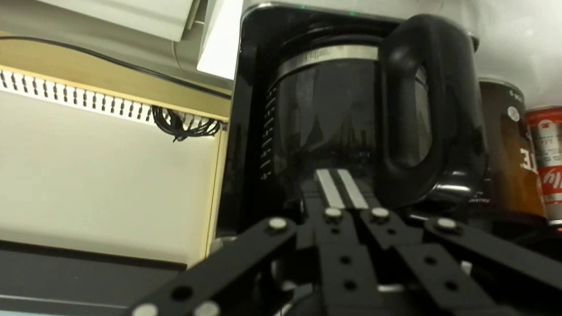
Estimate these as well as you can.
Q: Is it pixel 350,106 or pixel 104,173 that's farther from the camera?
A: pixel 104,173
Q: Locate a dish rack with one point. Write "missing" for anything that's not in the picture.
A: missing
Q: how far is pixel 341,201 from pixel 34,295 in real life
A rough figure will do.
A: 49 cm
